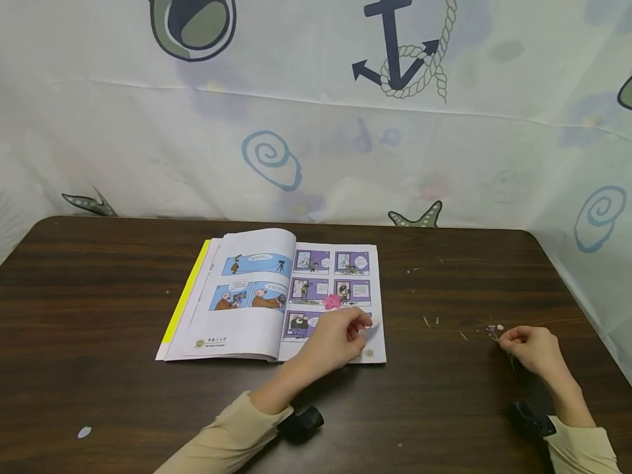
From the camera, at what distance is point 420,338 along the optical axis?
0.497m

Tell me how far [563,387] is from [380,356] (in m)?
0.238

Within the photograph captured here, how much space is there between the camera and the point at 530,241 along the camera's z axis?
0.668 metres

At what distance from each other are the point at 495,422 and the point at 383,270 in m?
0.305

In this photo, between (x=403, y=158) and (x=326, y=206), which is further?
(x=326, y=206)

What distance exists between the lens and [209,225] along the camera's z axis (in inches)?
26.67

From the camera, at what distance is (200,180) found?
622 millimetres

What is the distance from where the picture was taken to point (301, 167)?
587mm

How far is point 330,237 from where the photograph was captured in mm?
662

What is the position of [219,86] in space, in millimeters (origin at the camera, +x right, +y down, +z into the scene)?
(-140, -245, 485)

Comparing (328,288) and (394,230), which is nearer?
(328,288)

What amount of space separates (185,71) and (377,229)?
1.499ft

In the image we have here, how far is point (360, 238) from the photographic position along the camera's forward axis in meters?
0.661

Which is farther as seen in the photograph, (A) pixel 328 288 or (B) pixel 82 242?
(B) pixel 82 242

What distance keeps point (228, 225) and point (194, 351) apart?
0.308 m

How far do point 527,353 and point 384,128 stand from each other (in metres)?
0.439

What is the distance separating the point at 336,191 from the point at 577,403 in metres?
0.508

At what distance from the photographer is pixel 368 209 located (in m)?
0.651

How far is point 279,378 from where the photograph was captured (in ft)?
1.161

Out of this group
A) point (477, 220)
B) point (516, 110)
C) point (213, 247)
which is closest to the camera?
point (516, 110)

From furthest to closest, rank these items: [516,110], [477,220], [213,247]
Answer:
[477,220] > [213,247] > [516,110]

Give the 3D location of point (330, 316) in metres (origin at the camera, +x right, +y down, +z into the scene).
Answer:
(0.020, 0.113, 0.402)

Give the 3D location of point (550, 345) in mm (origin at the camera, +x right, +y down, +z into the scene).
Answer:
(336, 173, 419)
